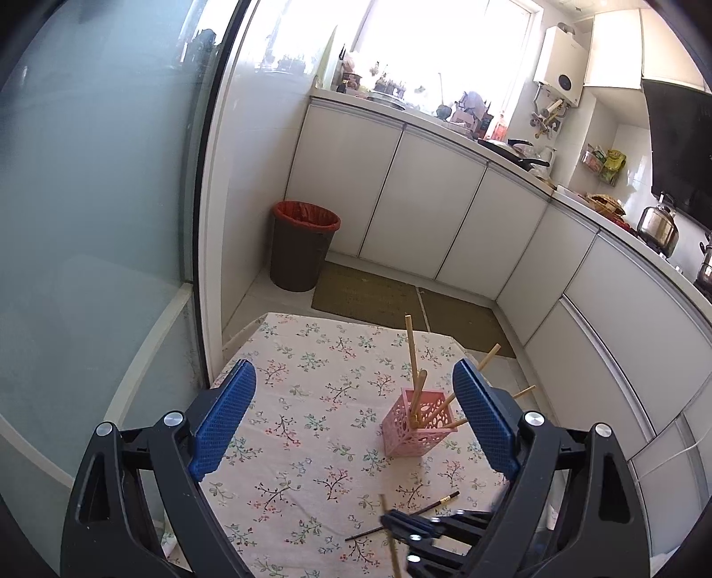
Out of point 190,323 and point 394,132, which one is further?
point 394,132

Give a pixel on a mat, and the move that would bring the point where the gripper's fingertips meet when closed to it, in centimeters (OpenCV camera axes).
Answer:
(370, 298), offset (6.0, -0.2, 108.0)

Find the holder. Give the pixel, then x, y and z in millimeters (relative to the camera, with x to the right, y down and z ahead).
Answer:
(416, 427), at (80, 182, 328)

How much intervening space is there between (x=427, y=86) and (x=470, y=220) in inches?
38.14

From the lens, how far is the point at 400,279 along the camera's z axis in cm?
139.0

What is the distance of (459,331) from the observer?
1214 millimetres

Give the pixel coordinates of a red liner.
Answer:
(303, 214)

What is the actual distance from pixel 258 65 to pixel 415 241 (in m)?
1.008

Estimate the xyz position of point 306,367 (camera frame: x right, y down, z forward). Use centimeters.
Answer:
(-9.1, 14.0, 48.5)

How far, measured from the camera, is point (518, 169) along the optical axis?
1006 millimetres

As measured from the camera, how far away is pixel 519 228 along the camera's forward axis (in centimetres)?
117.4

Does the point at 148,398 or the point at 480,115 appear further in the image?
the point at 480,115

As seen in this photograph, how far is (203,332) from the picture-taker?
13.31 inches

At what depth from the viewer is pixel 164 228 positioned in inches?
8.52

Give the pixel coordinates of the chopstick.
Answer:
(393, 552)

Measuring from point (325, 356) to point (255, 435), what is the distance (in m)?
0.212

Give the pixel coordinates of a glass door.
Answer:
(89, 222)

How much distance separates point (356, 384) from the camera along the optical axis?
486 millimetres

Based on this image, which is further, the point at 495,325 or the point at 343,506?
the point at 495,325

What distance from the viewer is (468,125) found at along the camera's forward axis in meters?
1.315

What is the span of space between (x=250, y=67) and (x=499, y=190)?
3.896 ft

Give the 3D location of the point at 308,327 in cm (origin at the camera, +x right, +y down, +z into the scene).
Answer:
(-10.1, 7.7, 56.7)
